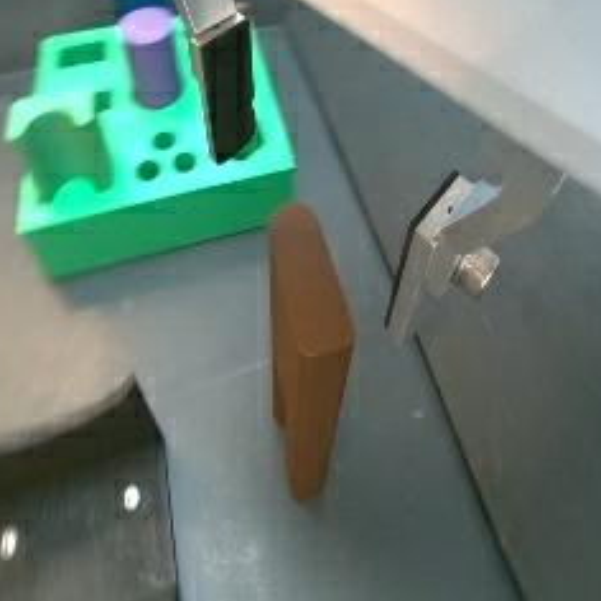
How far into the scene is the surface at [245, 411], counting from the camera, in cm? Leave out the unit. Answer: 30.1
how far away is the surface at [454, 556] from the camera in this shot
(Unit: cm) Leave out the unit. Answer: 26.2
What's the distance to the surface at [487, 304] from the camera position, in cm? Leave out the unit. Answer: 29.1
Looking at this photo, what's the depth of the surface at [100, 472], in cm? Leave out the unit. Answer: 26.8
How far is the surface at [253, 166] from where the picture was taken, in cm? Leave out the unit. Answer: 34.7
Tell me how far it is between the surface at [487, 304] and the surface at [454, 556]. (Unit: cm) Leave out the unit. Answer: 13.2
